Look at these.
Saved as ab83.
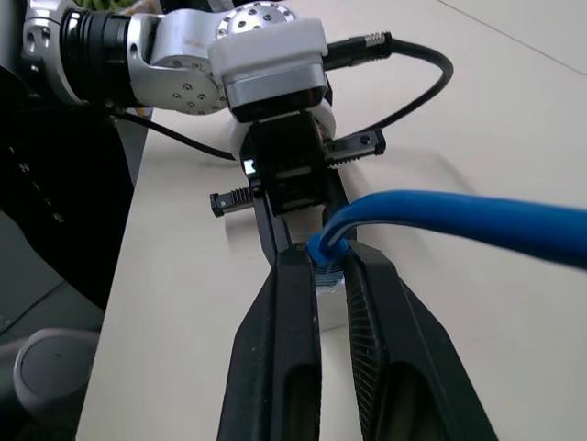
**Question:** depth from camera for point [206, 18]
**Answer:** Looks like 20.7 centimeters.

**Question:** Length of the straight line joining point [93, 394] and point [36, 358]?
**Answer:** Best guess: 20.0 centimeters.

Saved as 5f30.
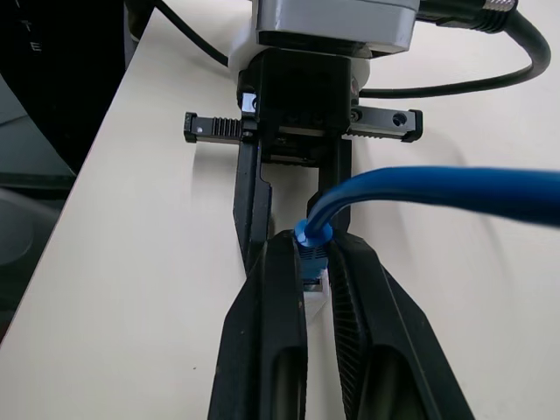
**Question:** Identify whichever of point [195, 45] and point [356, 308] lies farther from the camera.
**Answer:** Point [195, 45] is the farther one.

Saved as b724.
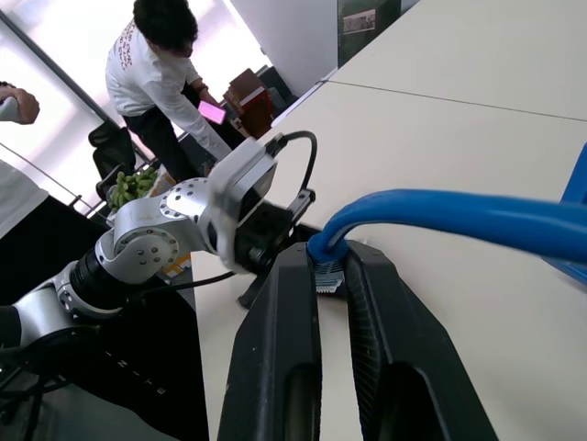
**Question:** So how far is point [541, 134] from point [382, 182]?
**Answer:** The distance is about 13.7 centimeters.

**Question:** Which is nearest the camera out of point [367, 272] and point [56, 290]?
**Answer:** Point [367, 272] is in front.

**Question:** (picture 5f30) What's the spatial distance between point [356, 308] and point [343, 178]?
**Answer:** They're about 8.1 centimeters apart.

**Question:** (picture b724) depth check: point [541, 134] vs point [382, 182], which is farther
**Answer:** Point [382, 182] lies farther out.

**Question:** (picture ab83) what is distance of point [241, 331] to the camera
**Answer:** I'd say 6.7 centimeters.

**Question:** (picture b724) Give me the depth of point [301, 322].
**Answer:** It's 6.4 centimeters away.

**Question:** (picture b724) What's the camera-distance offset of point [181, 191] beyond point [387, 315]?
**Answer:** Estimated 24.0 centimeters.

